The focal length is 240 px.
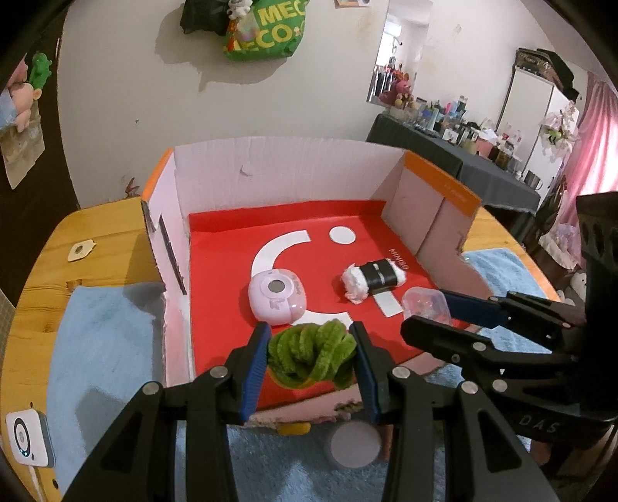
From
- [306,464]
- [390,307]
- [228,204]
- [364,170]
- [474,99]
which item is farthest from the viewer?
[474,99]

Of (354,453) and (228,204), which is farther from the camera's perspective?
(228,204)

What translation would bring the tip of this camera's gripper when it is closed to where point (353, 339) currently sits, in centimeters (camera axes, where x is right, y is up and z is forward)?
(2.0, 0.3, -3.1)

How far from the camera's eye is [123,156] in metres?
0.85

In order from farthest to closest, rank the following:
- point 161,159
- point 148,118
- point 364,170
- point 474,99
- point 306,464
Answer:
point 474,99, point 148,118, point 364,170, point 161,159, point 306,464

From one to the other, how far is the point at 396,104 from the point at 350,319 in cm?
131.8

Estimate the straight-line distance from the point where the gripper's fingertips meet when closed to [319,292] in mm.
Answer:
89

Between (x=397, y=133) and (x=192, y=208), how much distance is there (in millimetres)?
1141

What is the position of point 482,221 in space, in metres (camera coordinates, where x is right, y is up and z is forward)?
(0.396, 0.106, 0.428)

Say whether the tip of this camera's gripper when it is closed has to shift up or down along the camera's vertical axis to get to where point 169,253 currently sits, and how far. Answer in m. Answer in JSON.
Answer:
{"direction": "up", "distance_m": 0.046}

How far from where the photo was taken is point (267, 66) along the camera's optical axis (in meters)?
0.80

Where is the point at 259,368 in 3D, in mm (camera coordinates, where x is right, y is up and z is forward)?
(-21, -42, 91)

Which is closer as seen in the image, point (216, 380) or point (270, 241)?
point (216, 380)

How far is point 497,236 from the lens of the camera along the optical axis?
39.4cm

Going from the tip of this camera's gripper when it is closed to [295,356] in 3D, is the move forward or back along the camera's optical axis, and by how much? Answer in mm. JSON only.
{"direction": "back", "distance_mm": 33}

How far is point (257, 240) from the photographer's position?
25.5 cm

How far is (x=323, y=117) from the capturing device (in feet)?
3.54

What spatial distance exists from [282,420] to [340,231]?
22.7cm

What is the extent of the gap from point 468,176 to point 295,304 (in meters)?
0.94

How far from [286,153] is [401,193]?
16.2 cm

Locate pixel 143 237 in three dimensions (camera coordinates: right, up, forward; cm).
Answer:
(-21.3, 3.9, 24.7)

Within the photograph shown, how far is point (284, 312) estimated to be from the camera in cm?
17.4

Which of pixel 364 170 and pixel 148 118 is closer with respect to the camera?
pixel 364 170

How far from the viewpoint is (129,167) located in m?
0.91

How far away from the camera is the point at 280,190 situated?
25.3 cm

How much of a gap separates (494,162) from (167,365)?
5.852 feet

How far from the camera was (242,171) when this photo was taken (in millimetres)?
222
